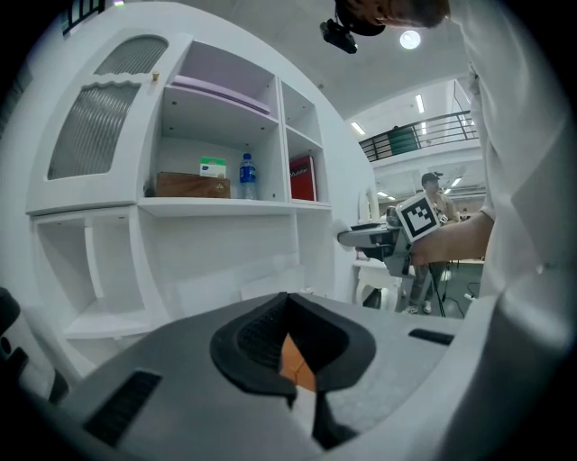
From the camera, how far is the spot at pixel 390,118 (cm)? 300
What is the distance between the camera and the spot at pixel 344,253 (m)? 1.18
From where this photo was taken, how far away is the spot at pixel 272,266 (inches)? 29
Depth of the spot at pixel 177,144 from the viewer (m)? 0.39
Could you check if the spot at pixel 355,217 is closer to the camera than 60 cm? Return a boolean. false
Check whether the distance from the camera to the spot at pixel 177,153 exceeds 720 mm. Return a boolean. false
